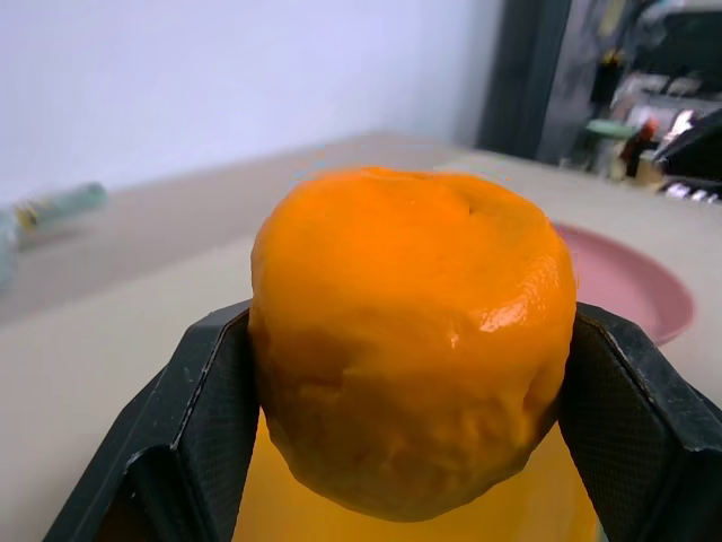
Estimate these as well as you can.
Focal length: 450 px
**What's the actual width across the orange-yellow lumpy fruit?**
About 5.4 cm.

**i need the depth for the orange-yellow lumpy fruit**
6.2 cm from the camera.

